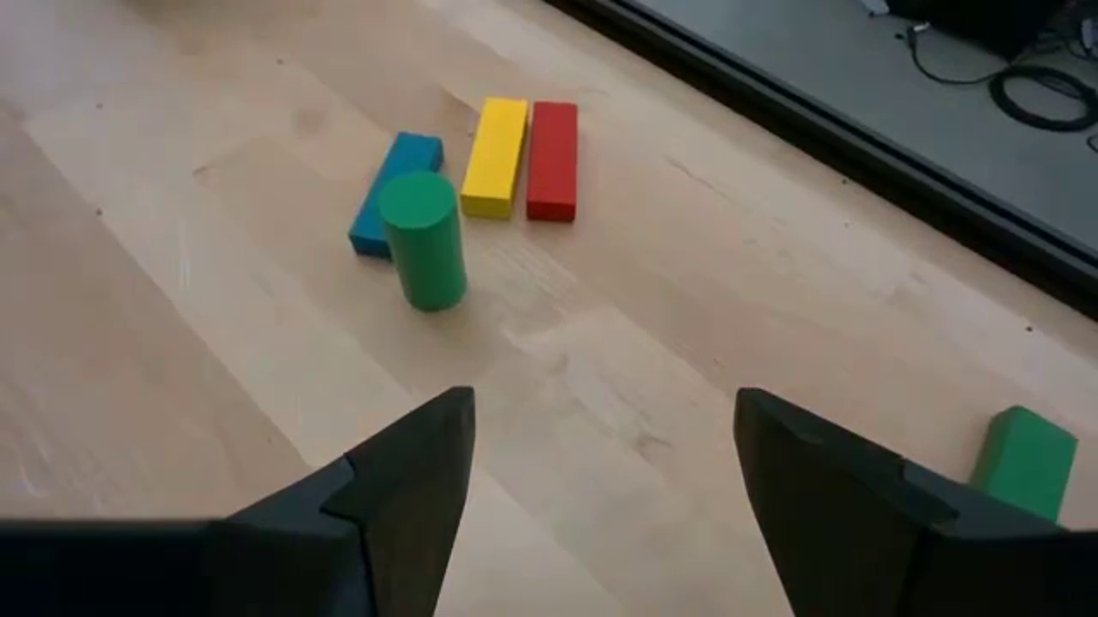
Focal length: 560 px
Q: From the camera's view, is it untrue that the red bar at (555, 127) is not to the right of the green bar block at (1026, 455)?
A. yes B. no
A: B. no
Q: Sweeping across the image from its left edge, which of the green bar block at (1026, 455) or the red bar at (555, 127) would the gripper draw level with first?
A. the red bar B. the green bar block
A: A. the red bar
